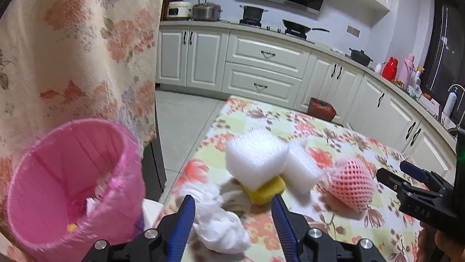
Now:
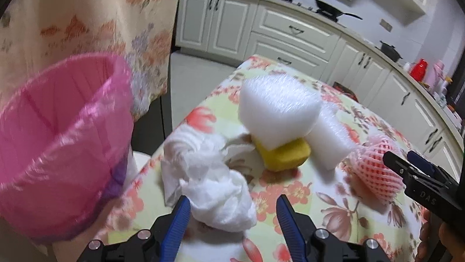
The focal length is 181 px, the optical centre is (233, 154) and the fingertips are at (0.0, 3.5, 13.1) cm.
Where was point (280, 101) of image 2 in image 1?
[256, 155]
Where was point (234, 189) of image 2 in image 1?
[232, 225]
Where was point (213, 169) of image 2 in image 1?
[215, 213]
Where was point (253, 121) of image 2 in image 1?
[238, 171]
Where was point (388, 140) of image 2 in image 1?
[353, 160]
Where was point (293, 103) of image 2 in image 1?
[266, 154]
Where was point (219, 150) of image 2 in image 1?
[216, 199]
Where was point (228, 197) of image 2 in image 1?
[228, 230]
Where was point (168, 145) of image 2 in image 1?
[178, 200]
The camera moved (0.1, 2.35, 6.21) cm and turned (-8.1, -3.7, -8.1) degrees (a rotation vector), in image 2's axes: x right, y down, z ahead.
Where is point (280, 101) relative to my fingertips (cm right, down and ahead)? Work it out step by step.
Match in image 1: (256, 155)
Lens distortion: too large to triangulate
Depth ≈ 15.2 cm
Right of the camera ≈ 4.2 cm
Down from the camera ≈ -4.7 cm
Offset = (right, down, depth) - fingertips = (4.2, -4.7, 15.2) - (0.0, 3.5, 13.1) = (4.2, -8.2, 2.1) cm
If I closed now, would that point be between the fingertips? no
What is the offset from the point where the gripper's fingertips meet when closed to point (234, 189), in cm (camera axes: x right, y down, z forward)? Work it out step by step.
Match in image 1: (232, 225)
Lens distortion: small
With the camera's turn undone = (232, 225) rotated by (8.1, 3.7, 8.1) degrees = (236, 197)
Shift in y = 197 - 189 = 8 px, too small to triangulate
Depth ≈ 13.5 cm
Right of the camera = (x - centre x) × depth / focal length = (234 - 233) × 13.5 / 181 = 0.1 cm
Down from the camera = (y - centre y) × depth / focal length = (189 - 154) × 13.5 / 181 = 2.6 cm
Offset = (right, down, depth) - fingertips = (0.1, 2.6, 13.5) - (0.0, 3.5, 13.1) = (0.1, -0.9, 0.4) cm
If I closed now, would that point be between the fingertips? maybe
